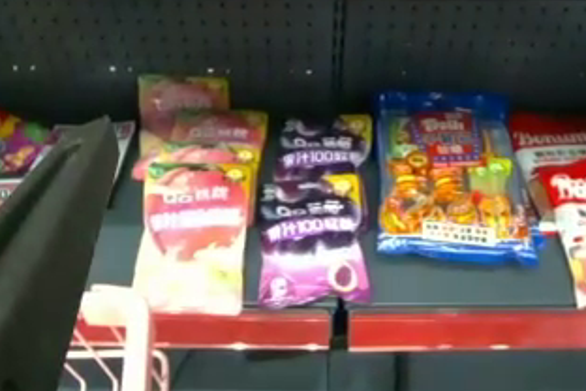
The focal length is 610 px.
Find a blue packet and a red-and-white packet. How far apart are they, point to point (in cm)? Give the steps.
Blue packet: pixel (453, 209), depth ≈ 63.9 cm
Red-and-white packet: pixel (553, 140), depth ≈ 73.2 cm
Difference in the image plane ≈ 16.0 cm
Depth difference = 73.2 − 63.9 = 9.3 cm
Straight-line distance = √(difference in the image plane² + depth difference²) = √(16.0² + 9.3²) = 18.5 cm
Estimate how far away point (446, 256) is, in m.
0.619
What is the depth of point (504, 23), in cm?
69.3
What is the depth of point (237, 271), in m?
0.608
